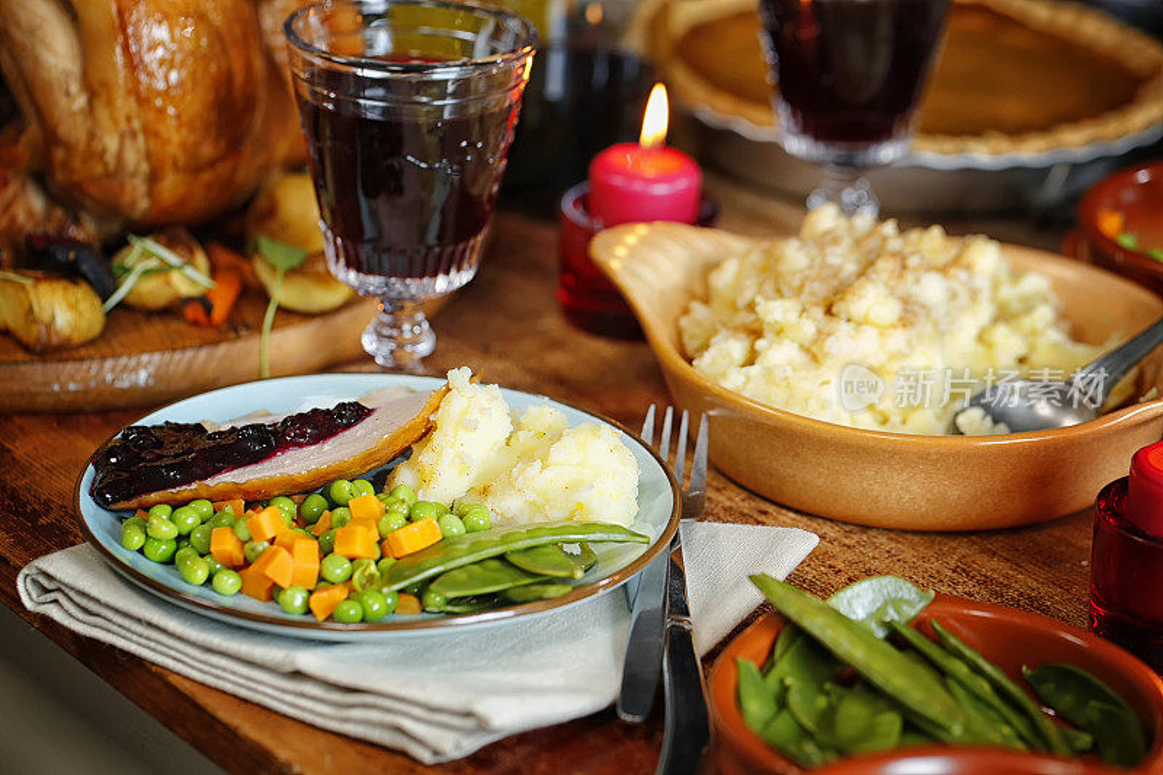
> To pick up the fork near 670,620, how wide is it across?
2.1cm
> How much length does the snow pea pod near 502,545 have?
10.1cm
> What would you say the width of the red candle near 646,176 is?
6.2cm
